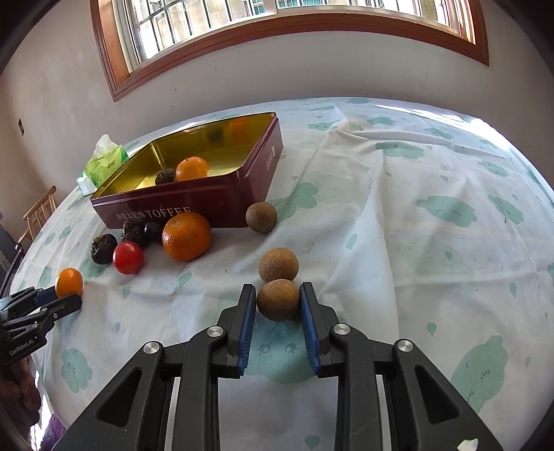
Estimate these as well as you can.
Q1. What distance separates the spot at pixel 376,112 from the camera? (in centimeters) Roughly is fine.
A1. Depth: 36 centimeters.

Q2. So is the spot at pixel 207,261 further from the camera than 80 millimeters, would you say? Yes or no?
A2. Yes

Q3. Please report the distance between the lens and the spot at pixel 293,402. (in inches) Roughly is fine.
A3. Somewhere near 3 inches.

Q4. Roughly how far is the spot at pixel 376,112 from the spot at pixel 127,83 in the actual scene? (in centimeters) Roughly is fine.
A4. Roughly 96 centimeters in a straight line.

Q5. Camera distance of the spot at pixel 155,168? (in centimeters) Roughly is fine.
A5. 33 centimeters or so.

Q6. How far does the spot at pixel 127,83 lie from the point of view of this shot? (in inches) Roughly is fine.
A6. Approximately 22 inches.

